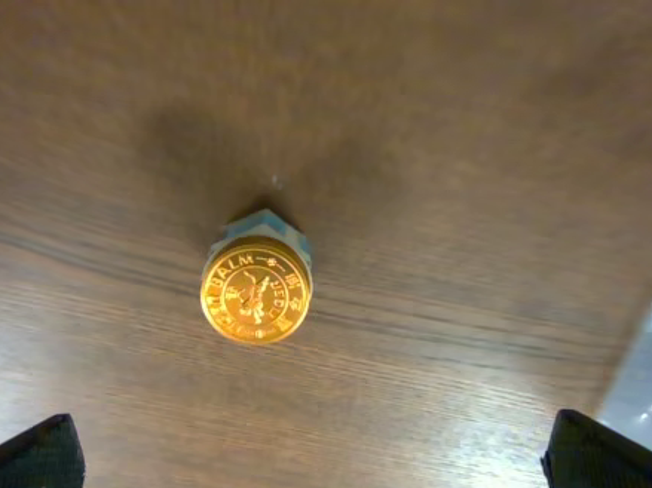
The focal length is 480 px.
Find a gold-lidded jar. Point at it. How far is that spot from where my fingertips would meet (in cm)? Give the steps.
Where the fingertips would meet: at (314, 438), depth ≈ 9.5 cm
Gold-lidded jar: at (256, 273), depth ≈ 16.9 cm
Ahead = object depth - fingertip depth = 16.9 - 9.5 = 7.4 cm
Right of the fingertips ≈ -2.1 cm
Down from the fingertips ≈ -3.2 cm
Straight-line distance = √(ahead² + right² + down²) = √(7.4² + (-2.1)² + (-3.2)²) = 8.3 cm
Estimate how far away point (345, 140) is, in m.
0.208
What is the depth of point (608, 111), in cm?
21.1
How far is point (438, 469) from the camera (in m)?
0.267
